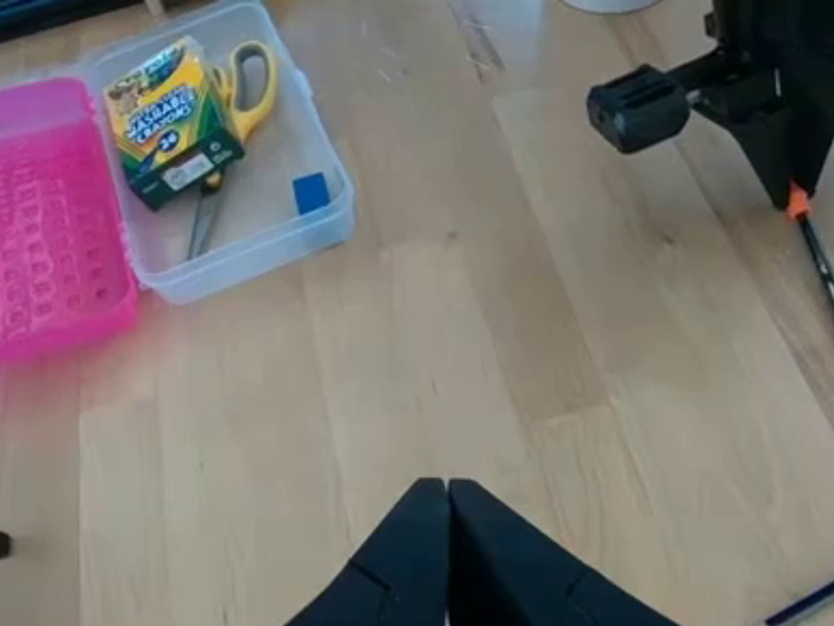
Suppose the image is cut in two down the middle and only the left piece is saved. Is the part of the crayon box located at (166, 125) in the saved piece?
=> yes
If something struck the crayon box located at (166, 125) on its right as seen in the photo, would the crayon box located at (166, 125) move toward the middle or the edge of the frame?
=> the edge
